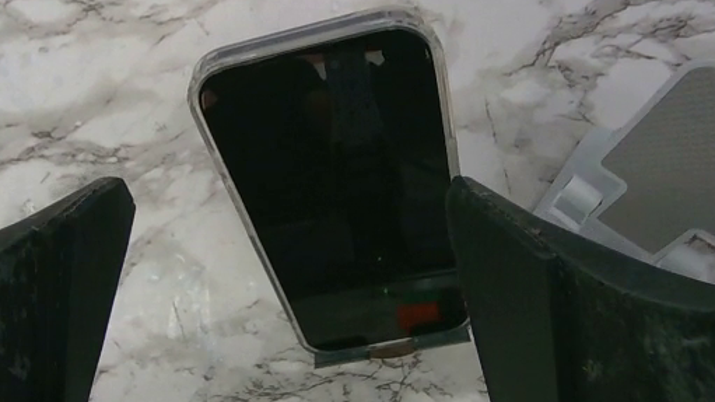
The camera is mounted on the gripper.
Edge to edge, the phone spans 7.5 cm.
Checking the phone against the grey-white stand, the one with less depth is the phone.
